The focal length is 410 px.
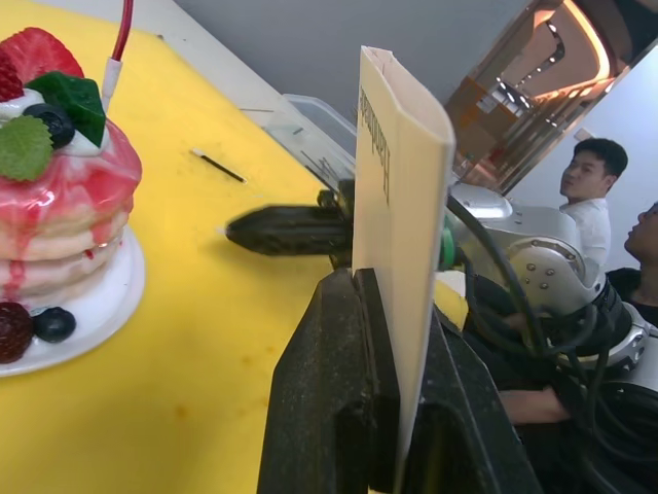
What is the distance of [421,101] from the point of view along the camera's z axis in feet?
0.20

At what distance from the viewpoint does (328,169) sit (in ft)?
1.57

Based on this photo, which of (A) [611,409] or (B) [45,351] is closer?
(B) [45,351]

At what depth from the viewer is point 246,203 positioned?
12.69 inches

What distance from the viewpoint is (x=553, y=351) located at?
26.7 centimetres

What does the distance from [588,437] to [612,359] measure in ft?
0.19

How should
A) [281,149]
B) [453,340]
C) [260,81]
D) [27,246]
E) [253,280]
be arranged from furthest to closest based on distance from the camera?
[260,81]
[281,149]
[253,280]
[27,246]
[453,340]

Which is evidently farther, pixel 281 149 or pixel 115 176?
pixel 281 149

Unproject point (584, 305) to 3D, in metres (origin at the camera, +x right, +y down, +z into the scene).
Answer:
(0.170, 0.037, 0.268)

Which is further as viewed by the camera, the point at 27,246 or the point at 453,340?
the point at 27,246

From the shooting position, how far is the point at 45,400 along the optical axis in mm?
137

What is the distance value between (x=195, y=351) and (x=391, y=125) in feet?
0.52

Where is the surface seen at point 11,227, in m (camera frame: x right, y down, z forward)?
(-0.095, -0.006, 0.119)

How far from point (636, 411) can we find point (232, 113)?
17.91 inches

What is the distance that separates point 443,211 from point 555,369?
305 millimetres

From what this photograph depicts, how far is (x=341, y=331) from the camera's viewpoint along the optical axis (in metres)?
0.07

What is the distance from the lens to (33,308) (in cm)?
14.3

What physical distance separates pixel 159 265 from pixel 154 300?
0.083ft

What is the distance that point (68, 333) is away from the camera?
0.482 ft

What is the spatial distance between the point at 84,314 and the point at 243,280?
10.1cm

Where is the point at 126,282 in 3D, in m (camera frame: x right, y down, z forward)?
(-0.092, 0.015, 0.182)

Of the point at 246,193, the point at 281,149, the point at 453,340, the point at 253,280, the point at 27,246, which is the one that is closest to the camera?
the point at 453,340

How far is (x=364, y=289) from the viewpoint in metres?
0.07
